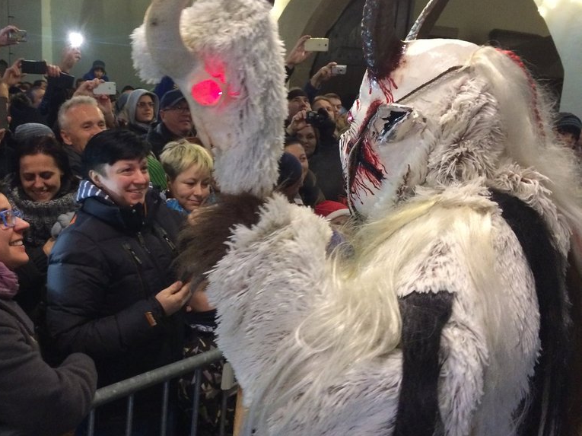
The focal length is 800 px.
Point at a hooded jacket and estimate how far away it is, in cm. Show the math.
Pixel: (115, 285)
Opposite edges: (98, 188), (115, 381)
Apparent size = sqrt((115 - 98)^2 + (381 - 188)^2) = 194 px
Actual size: about 57.2 cm
Depth = focal length * actual size / apparent size = 800 * 57.2 / 194 = 235.9 cm
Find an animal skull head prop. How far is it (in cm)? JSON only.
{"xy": [221, 76], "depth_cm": 149.4}
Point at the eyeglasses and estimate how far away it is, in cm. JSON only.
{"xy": [1, 215], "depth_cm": 210.4}
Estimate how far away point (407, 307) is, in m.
1.405
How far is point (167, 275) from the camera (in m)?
2.456
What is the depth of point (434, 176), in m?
1.556
